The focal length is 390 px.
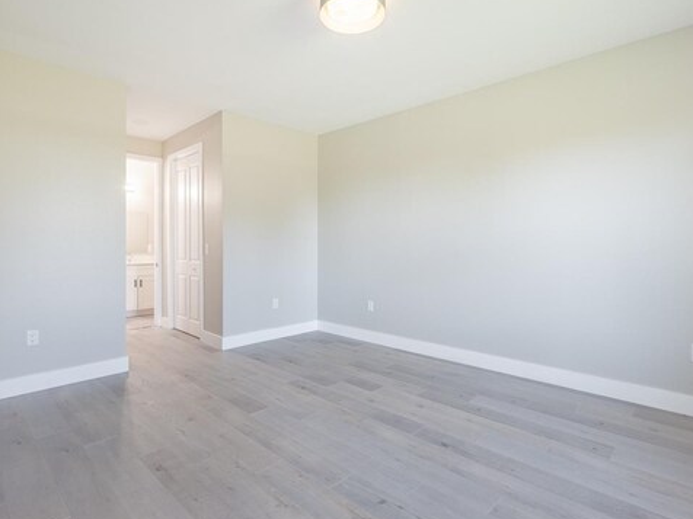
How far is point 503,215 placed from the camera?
3565 millimetres

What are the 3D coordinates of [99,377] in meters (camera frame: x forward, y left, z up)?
(3.46, 2.15, -1.02)

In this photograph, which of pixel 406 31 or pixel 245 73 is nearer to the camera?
pixel 406 31

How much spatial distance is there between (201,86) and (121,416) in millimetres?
2846

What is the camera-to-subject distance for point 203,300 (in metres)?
4.81

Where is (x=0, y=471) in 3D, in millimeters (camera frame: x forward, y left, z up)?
(2091, 1797, -1102)

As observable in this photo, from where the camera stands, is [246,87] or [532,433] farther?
[246,87]

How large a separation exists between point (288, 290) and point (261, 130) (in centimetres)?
202

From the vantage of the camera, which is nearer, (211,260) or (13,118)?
(13,118)

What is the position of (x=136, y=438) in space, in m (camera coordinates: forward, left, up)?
(2.43, 1.28, -1.09)

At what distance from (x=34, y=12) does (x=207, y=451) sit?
2.94 metres

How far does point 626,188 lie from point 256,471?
124 inches

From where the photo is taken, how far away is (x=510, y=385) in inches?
130

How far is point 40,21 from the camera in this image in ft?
8.30

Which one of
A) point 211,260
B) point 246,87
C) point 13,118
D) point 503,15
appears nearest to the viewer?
point 503,15

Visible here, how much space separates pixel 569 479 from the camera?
6.65 ft

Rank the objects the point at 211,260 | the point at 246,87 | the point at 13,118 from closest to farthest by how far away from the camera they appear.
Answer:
the point at 13,118, the point at 246,87, the point at 211,260

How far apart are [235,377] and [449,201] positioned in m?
2.66

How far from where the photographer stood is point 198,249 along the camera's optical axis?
192 inches

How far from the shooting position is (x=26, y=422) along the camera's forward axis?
2.64 meters

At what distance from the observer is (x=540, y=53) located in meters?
2.96

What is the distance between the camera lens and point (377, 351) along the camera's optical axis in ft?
14.4

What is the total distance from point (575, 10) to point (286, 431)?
10.7ft
